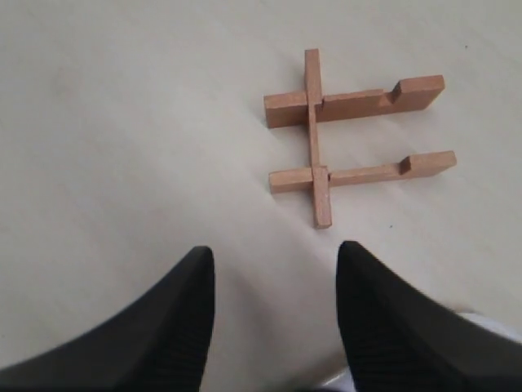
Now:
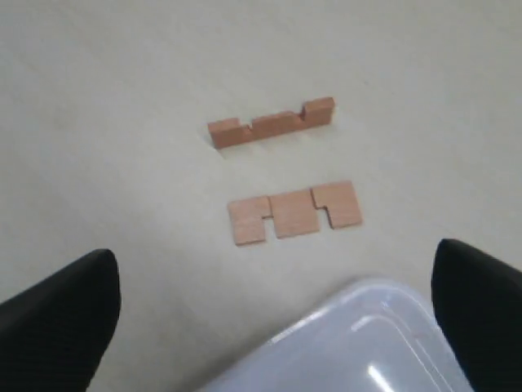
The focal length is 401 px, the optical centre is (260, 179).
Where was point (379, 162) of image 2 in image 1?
[487, 167]
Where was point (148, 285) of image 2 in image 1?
hidden
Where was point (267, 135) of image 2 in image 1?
[338, 117]
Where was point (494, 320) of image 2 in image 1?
on the gripper
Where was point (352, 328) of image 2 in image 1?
hidden
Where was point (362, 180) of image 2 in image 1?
[461, 190]
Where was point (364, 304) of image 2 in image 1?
hidden
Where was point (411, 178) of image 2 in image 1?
out of view
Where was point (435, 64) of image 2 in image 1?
out of view
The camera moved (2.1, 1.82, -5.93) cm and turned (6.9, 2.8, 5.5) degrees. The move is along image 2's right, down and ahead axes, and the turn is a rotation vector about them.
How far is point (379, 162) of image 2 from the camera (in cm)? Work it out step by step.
Match in image 1: (487, 167)
Lens distortion: small
With the camera's turn undone = (487, 167) rotated by (-6.9, -2.8, -5.5) degrees = (462, 195)
Parallax in x = 462 - 379 = 83 px
Pixels from centre = 462 - 260 = 202 px
Depth = (focal length * move right - pixels from centre * move ahead) / parallax = (401 * 2.1 - 202 * (-5.93)) / 83 = (842.1 - (-1197.86)) / 83 = 2039.96 / 83 = 24.6 cm
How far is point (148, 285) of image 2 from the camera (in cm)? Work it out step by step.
Match in image 1: hidden, so can't triangulate
Depth by eye: about 22.8 cm
